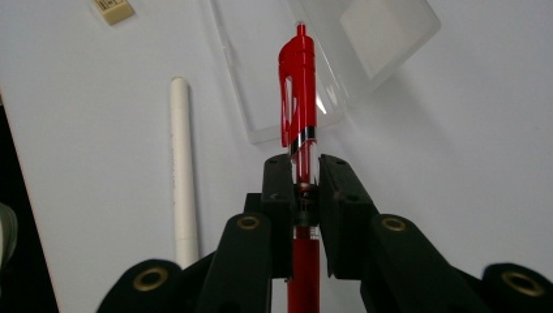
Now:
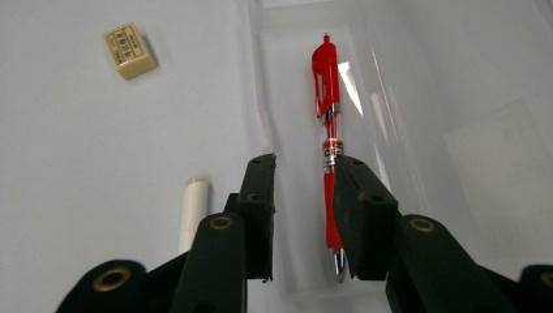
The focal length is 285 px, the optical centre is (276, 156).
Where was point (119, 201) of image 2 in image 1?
[119, 105]
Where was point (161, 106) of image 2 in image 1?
[141, 40]
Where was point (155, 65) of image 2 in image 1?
[133, 12]
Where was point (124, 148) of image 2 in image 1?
[117, 70]
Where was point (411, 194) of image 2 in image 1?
[331, 75]
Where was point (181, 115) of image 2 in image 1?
[159, 44]
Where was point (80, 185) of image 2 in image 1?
[85, 99]
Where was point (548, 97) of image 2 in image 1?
out of view
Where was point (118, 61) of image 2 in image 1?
[103, 8]
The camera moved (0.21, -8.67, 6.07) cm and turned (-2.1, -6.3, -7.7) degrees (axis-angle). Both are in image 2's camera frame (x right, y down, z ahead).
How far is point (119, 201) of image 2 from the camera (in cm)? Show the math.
In image 1: (119, 105)
Lens distortion: small
Corrected for the turn = (119, 105) rotated by (2.1, 6.3, 7.7) degrees = (165, 79)
Shift in y = 79 − 201 = -122 px
Pixels from centre = 79 − 156 = -77 px
Depth = (focal length × move down − pixels from centre × move ahead) / shift = (285 × (-8.67) − (-77) × 6.07) / (-122) = (-2470.95 − (-467.39)) / (-122) = -2003.56 / (-122) = 16.4 cm
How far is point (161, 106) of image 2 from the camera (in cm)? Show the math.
In image 1: (141, 40)
Lens distortion: small
Corrected for the turn = (141, 40) rotated by (2.1, 6.3, 7.7) degrees = (192, 18)
Shift in y = 18 − 106 = -88 px
Pixels from centre = 18 − 156 = -138 px
Depth = (focal length × move down − pixels from centre × move ahead) / shift = (285 × (-8.67) − (-138) × 6.07) / (-88) = (-2470.95 − (-837.66)) / (-88) = -1633.29 / (-88) = 18.6 cm
